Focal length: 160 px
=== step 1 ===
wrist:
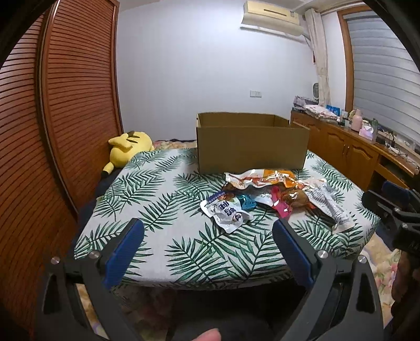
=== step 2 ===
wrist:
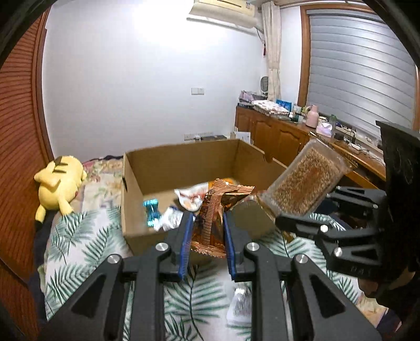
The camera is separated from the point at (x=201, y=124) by 210 cm.
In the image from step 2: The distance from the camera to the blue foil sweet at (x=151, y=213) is 33 cm.
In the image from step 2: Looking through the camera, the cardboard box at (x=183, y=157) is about 39 cm away.
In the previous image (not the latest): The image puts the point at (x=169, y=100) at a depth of 193 cm.
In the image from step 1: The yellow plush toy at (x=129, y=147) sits 92 cm from the camera.
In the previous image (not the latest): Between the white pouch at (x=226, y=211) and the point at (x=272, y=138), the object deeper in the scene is the point at (x=272, y=138).
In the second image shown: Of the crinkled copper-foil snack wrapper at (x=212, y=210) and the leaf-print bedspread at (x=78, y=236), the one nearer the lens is the crinkled copper-foil snack wrapper.
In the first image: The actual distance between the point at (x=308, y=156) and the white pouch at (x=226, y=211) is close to 44 cm.
